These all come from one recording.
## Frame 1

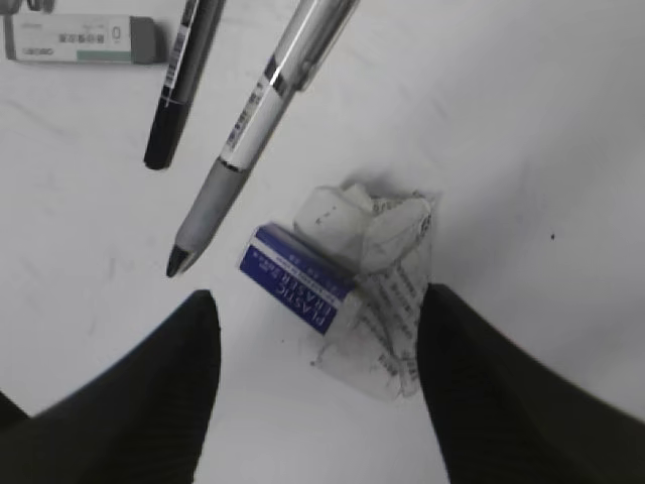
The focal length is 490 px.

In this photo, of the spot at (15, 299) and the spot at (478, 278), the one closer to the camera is the spot at (478, 278).
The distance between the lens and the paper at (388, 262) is 0.167 m.
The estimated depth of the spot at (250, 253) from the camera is 0.183 m.
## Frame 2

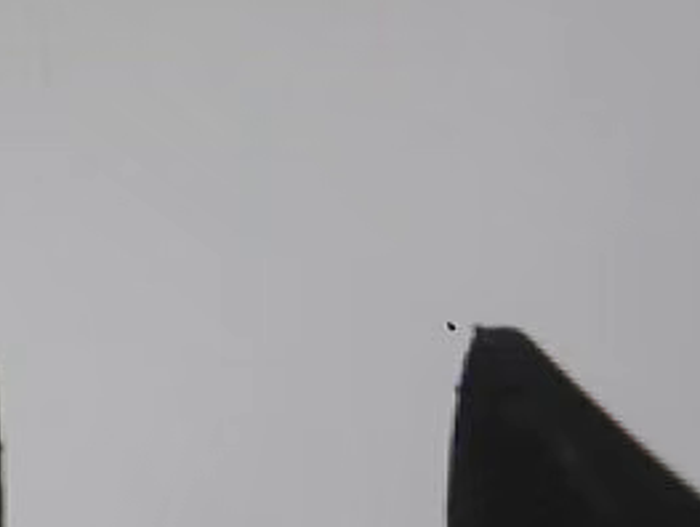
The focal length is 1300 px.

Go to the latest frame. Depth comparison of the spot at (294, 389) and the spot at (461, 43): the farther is the spot at (461, 43).
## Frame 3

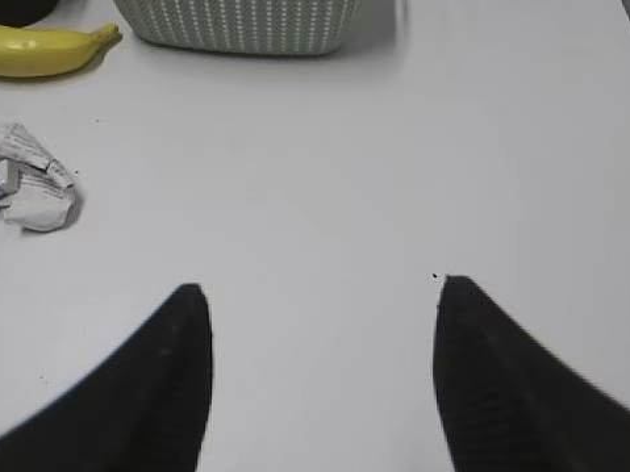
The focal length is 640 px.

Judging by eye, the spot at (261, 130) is 0.445 m from the camera.
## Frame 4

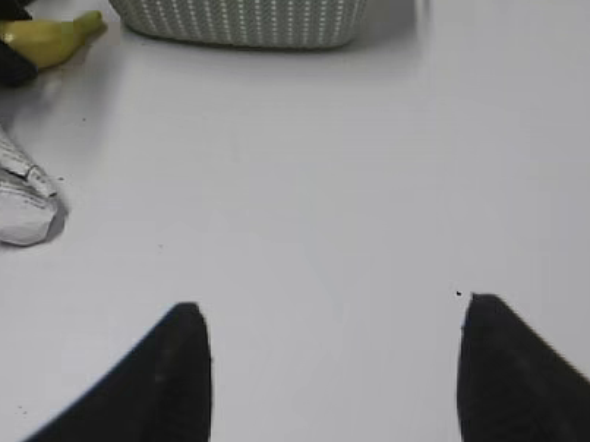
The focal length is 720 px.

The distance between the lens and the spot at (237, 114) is 0.457 m.
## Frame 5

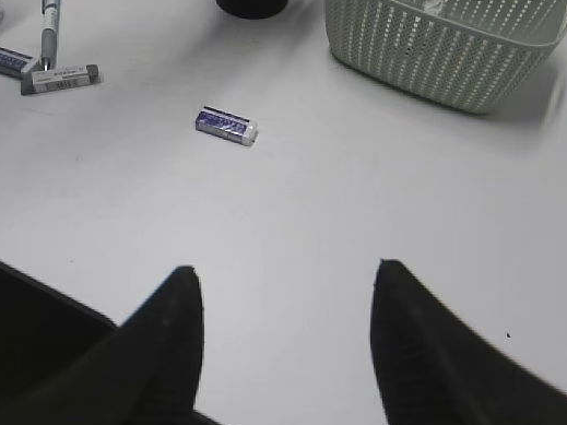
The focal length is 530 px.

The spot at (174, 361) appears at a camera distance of 0.095 m.
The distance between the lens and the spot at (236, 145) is 0.432 m.
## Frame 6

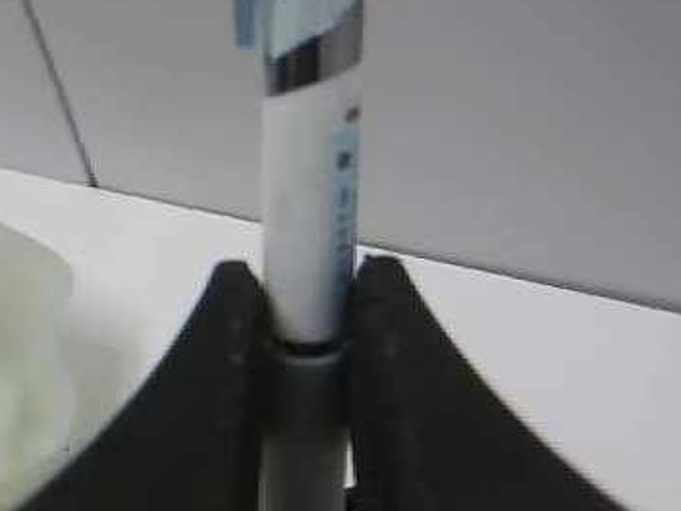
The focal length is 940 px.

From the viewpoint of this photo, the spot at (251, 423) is 0.096 m away.
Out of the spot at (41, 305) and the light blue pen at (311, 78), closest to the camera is the light blue pen at (311, 78).
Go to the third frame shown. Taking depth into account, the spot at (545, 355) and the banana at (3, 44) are 0.458 m apart.
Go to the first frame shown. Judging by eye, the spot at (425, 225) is 0.179 m from the camera.
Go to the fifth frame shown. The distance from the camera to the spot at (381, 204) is 0.407 m.
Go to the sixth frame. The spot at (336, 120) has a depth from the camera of 0.097 m.
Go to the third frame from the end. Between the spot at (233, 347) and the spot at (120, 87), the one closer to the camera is the spot at (233, 347).
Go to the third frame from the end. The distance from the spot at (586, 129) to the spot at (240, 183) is 0.222 m.
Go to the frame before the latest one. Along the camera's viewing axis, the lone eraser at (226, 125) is 0.433 m out.
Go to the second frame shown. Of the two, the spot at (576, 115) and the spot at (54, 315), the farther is the spot at (576, 115).
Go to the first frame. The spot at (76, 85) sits 0.185 m from the camera.
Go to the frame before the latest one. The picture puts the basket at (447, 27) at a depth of 0.404 m.
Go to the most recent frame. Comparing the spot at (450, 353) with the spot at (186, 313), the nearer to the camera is the spot at (450, 353).
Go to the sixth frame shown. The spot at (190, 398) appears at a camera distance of 0.087 m.
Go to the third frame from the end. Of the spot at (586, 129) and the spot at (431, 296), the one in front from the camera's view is the spot at (431, 296).
